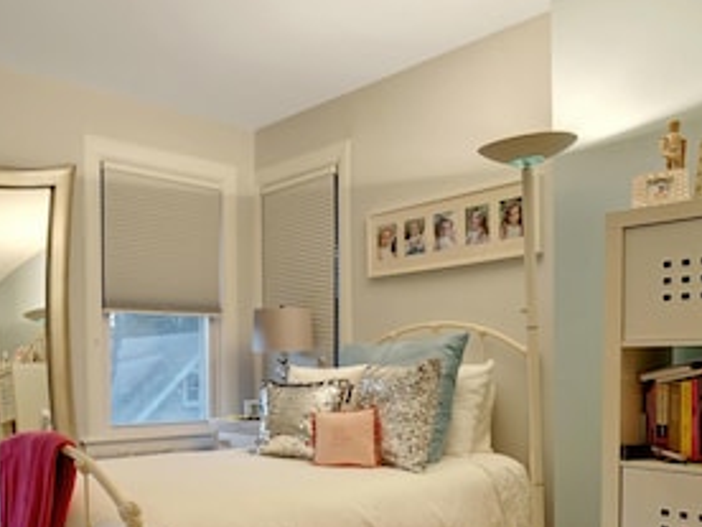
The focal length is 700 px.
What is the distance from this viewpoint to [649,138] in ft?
9.63

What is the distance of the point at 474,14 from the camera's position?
335 centimetres

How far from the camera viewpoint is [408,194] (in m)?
3.75

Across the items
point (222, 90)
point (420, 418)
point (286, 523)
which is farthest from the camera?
point (222, 90)

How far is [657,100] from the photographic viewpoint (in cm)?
294

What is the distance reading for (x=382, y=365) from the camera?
3041 mm

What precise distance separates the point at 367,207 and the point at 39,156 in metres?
1.75

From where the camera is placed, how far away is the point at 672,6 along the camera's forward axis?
2.93 metres

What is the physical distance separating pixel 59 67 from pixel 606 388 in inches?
113

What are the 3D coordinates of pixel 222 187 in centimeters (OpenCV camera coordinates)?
(-82, -46, 438)

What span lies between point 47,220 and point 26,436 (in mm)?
1849

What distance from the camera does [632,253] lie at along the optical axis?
7.86ft

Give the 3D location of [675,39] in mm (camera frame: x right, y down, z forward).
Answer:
(1111, -761, 2921)

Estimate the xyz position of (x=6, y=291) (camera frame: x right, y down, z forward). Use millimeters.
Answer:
(-1719, 131, 3257)

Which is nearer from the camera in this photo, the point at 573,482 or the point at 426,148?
the point at 573,482

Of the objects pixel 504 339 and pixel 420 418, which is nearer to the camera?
pixel 420 418

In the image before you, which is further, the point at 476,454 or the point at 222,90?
the point at 222,90

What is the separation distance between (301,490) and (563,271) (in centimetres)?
148

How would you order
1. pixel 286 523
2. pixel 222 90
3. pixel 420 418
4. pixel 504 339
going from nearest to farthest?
pixel 286 523 < pixel 420 418 < pixel 504 339 < pixel 222 90

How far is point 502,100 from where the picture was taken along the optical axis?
3453 millimetres

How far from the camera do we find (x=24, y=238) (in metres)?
3.38

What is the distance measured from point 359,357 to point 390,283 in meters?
0.54

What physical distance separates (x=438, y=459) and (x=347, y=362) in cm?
80
